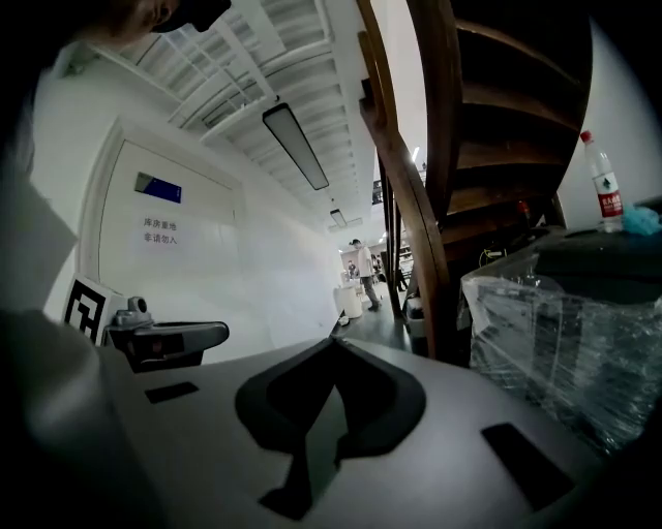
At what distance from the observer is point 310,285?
7.711 feet

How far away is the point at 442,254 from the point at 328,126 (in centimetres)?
158.9

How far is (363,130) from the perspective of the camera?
50.73 inches

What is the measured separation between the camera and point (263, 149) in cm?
135.1

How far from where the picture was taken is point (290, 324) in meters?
1.521

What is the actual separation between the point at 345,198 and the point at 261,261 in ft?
7.772

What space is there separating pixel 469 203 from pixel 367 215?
351.2cm

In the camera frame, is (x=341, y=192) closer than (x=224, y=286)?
No

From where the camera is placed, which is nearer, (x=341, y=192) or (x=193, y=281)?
(x=193, y=281)

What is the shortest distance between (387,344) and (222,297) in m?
1.977

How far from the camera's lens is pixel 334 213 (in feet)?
9.330

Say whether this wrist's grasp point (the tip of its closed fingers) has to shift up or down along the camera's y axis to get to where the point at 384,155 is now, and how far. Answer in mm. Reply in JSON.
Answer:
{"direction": "up", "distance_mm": 740}

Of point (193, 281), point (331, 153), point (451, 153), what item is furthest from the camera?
point (331, 153)

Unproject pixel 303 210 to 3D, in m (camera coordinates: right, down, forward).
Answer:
(-0.604, -1.019, 2.823)

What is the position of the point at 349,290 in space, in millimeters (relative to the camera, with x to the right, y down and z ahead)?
(291, 578, 3363)

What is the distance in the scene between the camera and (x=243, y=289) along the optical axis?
104.5 cm

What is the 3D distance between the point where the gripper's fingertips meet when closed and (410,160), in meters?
1.047

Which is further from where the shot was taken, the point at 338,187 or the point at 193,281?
the point at 338,187

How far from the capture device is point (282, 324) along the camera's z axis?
4.601 feet

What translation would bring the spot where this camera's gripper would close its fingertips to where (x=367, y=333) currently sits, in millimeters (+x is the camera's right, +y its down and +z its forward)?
(538, 1094, 2347)

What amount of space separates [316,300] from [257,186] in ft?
5.743

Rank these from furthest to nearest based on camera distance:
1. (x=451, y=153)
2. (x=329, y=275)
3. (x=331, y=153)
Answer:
(x=329, y=275) > (x=331, y=153) > (x=451, y=153)

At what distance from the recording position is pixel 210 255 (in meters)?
0.824

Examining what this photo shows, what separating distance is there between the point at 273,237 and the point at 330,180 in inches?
53.90

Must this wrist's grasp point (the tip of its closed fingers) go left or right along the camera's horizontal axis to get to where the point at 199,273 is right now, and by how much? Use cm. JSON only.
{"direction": "left", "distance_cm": 76.9}

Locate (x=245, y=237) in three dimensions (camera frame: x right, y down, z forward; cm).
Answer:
(-74.6, -22.6, 118.4)

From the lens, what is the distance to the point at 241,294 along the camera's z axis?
1010 millimetres
